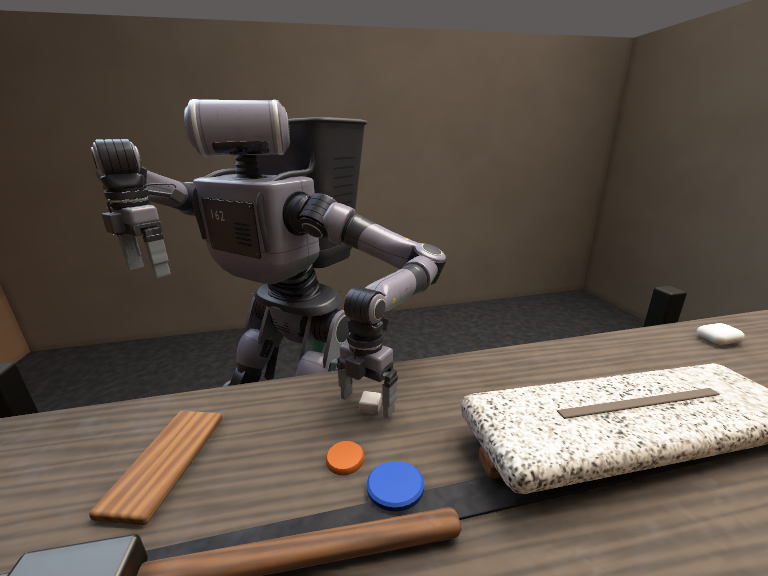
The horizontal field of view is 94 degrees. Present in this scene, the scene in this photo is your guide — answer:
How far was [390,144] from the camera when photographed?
2497 millimetres

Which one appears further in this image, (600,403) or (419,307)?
(419,307)

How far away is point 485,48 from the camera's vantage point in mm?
2407

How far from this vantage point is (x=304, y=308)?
115.1cm

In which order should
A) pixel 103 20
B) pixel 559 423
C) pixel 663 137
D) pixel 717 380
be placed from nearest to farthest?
pixel 559 423, pixel 717 380, pixel 103 20, pixel 663 137

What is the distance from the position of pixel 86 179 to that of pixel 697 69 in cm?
378.1

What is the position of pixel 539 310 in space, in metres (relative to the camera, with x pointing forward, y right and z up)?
(2.926, 1.260, -0.182)

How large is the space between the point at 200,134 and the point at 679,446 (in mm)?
1131

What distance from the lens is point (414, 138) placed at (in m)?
2.517

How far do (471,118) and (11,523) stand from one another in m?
2.798

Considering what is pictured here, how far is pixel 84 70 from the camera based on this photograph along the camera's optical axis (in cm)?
200.5

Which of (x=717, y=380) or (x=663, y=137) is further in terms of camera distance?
(x=663, y=137)

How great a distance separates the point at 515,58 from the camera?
247.0 cm

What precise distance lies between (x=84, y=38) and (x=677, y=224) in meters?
3.734

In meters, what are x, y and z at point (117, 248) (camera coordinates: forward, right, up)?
(2.364, -1.745, 0.259)

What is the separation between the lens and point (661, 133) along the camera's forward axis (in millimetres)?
2463

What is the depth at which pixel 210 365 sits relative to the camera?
2.281m

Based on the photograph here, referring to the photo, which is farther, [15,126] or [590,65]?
[590,65]

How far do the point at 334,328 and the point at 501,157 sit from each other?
216.4 centimetres

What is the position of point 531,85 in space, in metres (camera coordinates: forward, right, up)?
(2.559, 1.045, 1.435)

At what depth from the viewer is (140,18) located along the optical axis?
1.977m

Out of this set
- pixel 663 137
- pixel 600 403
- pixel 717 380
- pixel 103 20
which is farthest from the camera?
pixel 663 137

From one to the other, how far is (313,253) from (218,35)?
185.2 centimetres
